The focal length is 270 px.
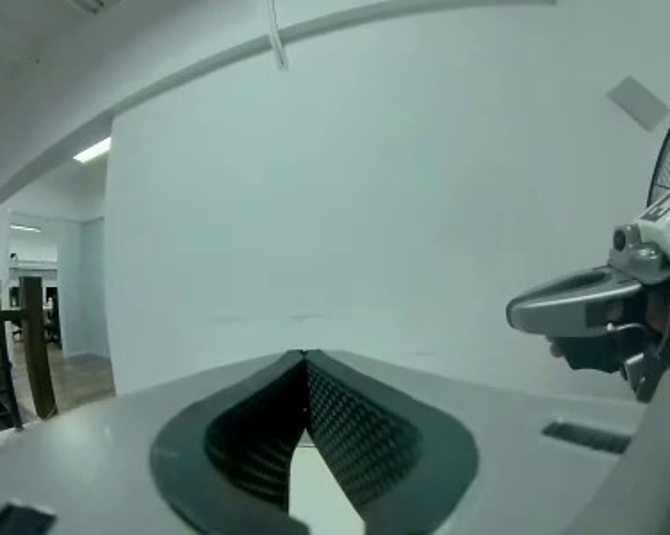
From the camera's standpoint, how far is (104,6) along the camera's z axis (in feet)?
3.55

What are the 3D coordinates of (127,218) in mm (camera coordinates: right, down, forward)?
(-976, -203, 1039)

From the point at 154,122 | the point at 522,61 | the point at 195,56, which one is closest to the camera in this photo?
the point at 522,61

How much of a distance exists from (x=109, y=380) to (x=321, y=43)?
438.5cm

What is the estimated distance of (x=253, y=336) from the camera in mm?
922

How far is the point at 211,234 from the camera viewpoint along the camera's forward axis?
950 millimetres

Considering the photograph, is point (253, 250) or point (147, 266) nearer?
point (253, 250)

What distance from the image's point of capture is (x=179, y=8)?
0.97m

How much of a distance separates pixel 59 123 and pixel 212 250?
174.2 centimetres

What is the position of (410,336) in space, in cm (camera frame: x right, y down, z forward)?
(23.1, 21.1, 82.7)

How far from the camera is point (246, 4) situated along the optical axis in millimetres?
880

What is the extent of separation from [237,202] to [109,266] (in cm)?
79.7

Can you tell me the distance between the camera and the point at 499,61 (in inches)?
29.57

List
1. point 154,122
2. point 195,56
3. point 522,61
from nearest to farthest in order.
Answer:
point 522,61, point 195,56, point 154,122

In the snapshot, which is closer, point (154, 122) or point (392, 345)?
point (392, 345)

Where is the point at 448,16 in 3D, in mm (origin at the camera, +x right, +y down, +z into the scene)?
(494, -965, 772)

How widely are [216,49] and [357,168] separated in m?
0.87

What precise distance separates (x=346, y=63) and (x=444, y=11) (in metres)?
0.49

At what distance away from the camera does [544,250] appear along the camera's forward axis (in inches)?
29.58

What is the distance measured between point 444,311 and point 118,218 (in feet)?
4.72

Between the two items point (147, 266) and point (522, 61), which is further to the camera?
point (147, 266)

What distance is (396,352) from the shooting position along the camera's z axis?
0.83m

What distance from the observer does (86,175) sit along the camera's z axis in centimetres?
332.2
